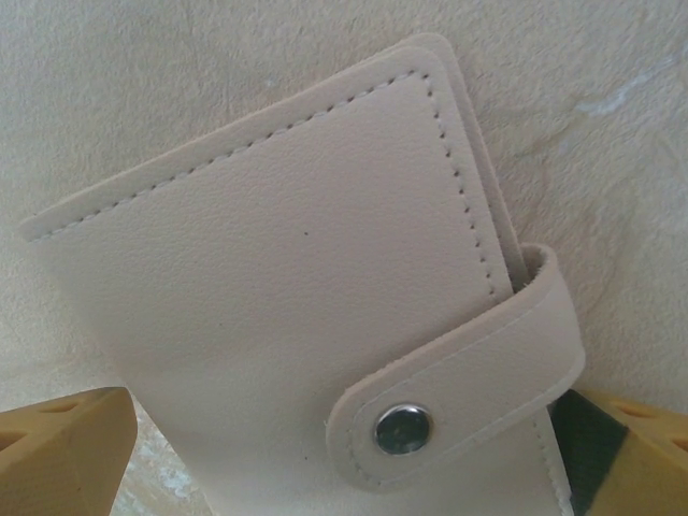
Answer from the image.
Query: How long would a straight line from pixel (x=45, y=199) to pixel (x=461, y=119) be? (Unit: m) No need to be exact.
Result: About 0.08 metres, straight-line.
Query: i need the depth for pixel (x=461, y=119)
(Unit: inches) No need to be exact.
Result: The camera is 3 inches from pixel (x=461, y=119).
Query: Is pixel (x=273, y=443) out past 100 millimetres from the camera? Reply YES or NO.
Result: NO
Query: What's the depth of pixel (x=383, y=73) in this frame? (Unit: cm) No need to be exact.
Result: Pixel (x=383, y=73) sits about 7 centimetres away.
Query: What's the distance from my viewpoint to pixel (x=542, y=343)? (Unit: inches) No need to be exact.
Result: 3 inches or so.
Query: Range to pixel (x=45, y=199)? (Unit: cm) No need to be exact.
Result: The camera is 9 centimetres from pixel (x=45, y=199).
